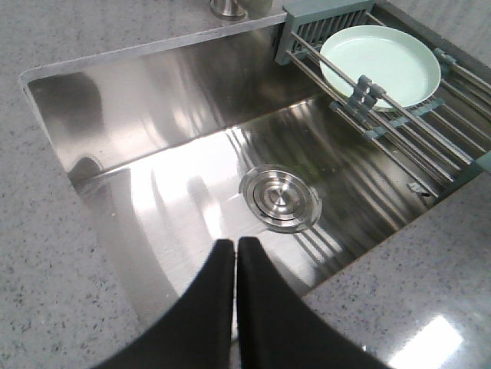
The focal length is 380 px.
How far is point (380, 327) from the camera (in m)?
0.289
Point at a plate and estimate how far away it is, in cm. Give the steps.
Pixel: (393, 58)
Endpoints: (335, 33), (438, 87)
Apparent span = √((438 - 335)² + (87 - 33)²) = 116 px
Actual span ≈ 18.6 cm
Distance from the camera = focal length · actual span / apparent span = 380 · 18.6 / 116 = 60.9 cm
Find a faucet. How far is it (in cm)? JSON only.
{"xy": [229, 11], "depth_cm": 54.1}
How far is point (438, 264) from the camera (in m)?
0.333
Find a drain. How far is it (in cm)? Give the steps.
Pixel: (278, 197)
Endpoints: (250, 170), (310, 226)
Apparent span = √((310 - 250)² + (226 - 170)²) = 82 px
Actual span ≈ 13.6 cm
Distance from the camera = focal length · actual span / apparent span = 380 · 13.6 / 82 = 63.0 cm
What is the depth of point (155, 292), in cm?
48.3
